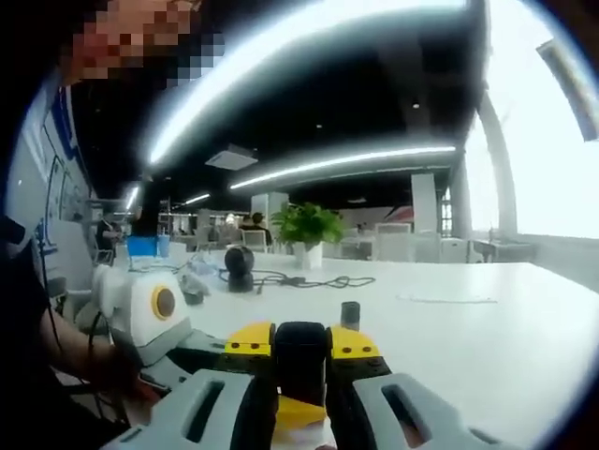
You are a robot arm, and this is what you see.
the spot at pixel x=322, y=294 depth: 0.544m.
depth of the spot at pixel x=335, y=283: 0.647m.
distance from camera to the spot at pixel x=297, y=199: 5.139m.
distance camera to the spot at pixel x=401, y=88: 1.830m.
